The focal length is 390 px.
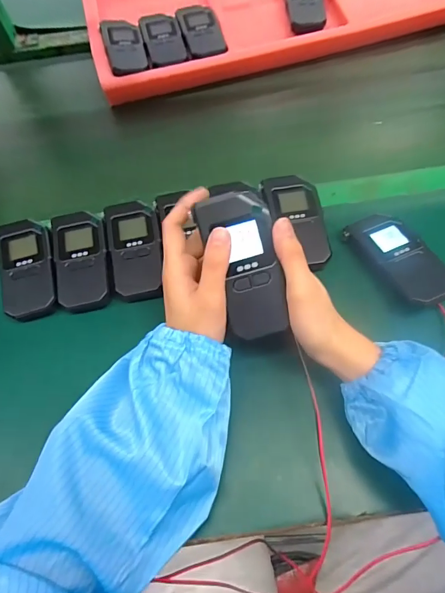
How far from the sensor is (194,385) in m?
0.30

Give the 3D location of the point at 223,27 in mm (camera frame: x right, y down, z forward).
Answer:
(2, -406, 588)

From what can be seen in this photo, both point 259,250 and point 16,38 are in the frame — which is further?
point 16,38

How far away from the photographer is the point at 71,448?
287 mm

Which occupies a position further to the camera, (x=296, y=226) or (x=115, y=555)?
(x=296, y=226)

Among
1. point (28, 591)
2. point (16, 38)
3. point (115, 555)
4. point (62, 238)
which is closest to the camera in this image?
point (28, 591)

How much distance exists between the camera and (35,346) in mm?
496

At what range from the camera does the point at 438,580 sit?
1.212ft

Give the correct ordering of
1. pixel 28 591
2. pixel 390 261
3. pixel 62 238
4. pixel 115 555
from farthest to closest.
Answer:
pixel 62 238
pixel 390 261
pixel 115 555
pixel 28 591

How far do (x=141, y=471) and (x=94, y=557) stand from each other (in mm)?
60

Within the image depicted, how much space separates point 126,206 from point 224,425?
267mm

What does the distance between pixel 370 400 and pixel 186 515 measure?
0.16 m

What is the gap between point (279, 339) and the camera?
36.9 centimetres

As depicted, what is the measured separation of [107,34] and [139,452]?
0.59m

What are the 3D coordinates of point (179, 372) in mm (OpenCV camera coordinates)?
(-34, 60, 307)

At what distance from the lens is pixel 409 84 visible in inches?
31.74

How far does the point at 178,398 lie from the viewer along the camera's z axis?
30.5 cm

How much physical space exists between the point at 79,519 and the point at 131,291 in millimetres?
211

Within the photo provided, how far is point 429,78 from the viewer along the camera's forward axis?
0.78 metres

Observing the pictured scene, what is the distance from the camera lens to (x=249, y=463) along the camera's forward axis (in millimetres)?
350

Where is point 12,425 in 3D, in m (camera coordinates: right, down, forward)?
(-0.253, 0.156, 0.470)

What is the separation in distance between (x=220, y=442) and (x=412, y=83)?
2.763 ft

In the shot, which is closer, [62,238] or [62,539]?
[62,539]
